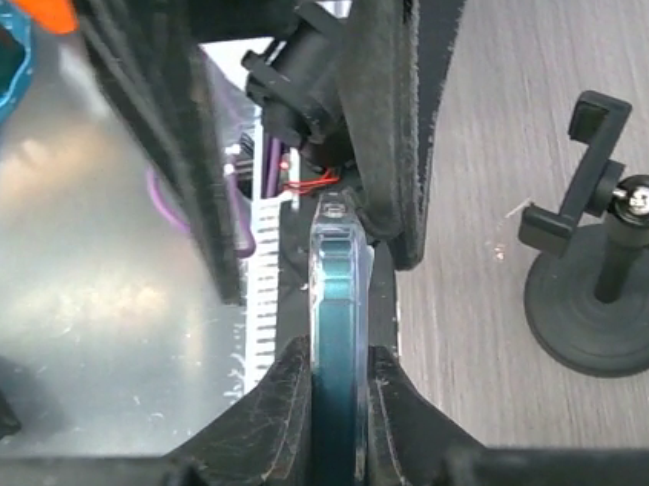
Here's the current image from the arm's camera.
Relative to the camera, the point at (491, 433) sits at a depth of 42 centimetres.
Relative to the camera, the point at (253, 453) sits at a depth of 8 centimetres.
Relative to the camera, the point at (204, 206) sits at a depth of 14 centimetres.
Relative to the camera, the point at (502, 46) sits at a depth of 52 centimetres.
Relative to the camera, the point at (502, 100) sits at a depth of 50 centimetres.
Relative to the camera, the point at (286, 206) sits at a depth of 53 centimetres.
